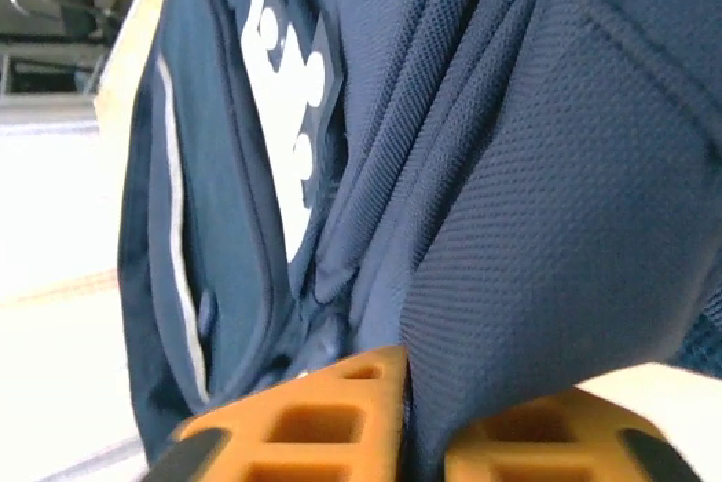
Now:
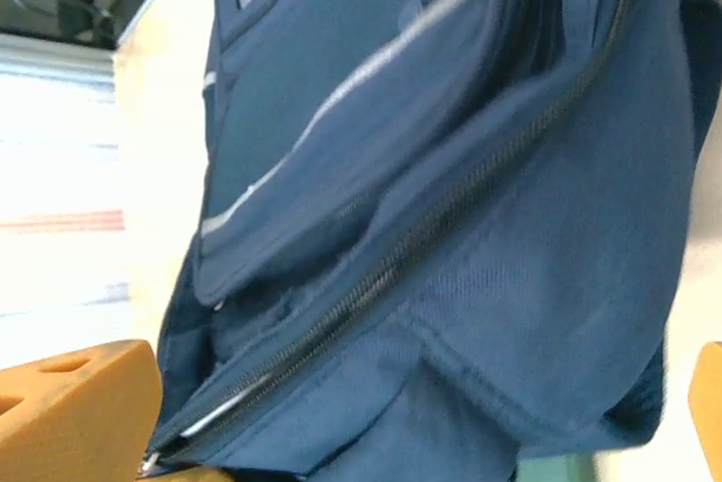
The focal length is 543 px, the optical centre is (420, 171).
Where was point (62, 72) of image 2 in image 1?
[43, 125]
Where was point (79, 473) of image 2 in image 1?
on the gripper
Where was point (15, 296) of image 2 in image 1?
[28, 377]
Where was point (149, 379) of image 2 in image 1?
on the gripper
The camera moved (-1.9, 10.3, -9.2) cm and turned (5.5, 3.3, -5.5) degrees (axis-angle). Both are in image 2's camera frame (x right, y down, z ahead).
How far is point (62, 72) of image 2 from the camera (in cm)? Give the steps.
Match in image 1: (43, 125)
Lens distortion: small
Without the rotation = (43, 125) rotated by (-5.5, -3.3, 5.5) degrees = (2, 138)
Parallax in y = 138 - 72 = 66 px
Pixels from centre = 138 - 171 = -33 px
Depth = (focal length * move down - pixels from centre * move ahead) / parallax = (543 * 10.3 - (-33) * (-9.2)) / 66 = (5592.9 - 303.6) / 66 = 5289.3 / 66 = 80.1 cm
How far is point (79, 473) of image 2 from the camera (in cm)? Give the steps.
Match in image 1: it moves with the camera, so can't triangulate
Depth by eye: about 7.5 cm
